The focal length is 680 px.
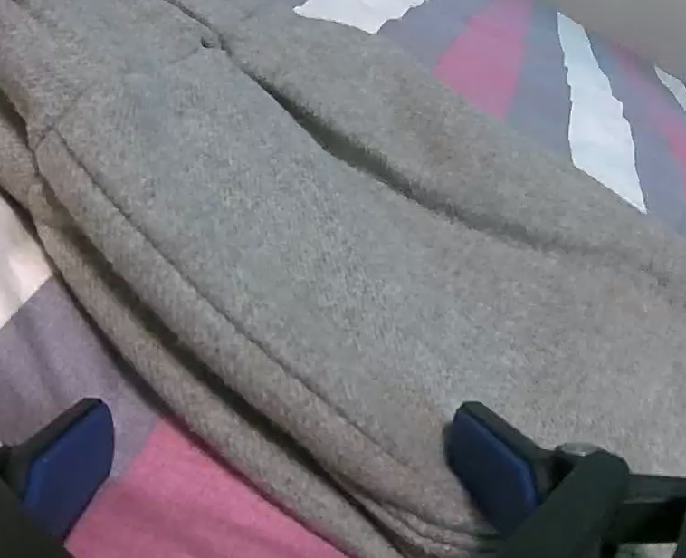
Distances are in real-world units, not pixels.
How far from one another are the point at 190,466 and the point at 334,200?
3.36 inches

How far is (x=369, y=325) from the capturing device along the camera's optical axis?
153mm

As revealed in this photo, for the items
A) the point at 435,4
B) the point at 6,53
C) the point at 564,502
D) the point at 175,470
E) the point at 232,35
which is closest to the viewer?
the point at 564,502

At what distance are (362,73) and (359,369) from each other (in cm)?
12.9

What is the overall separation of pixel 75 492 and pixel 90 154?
75 millimetres

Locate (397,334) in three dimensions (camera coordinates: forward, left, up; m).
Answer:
(0.156, -0.013, -0.013)

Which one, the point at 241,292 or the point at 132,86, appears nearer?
the point at 241,292

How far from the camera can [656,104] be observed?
70.0 centimetres

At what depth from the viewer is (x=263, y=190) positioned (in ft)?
0.548

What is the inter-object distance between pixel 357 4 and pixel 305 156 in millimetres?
327

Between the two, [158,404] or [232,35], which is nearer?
[158,404]

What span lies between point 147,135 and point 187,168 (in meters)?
0.013

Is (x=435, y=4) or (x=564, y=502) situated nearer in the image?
(x=564, y=502)

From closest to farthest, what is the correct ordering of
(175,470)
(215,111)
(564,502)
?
(564,502)
(175,470)
(215,111)

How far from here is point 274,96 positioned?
207mm

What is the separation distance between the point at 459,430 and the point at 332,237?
0.204 ft

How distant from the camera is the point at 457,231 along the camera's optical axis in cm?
20.7

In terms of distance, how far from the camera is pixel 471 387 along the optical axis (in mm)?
155

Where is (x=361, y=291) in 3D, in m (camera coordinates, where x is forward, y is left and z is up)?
(0.161, -0.004, -0.003)

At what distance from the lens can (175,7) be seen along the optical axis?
0.677ft

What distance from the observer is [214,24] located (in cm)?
21.1

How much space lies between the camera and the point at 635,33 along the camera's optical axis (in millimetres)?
1508

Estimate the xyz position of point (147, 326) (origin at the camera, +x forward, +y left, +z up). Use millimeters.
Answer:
(138, 41, -10)
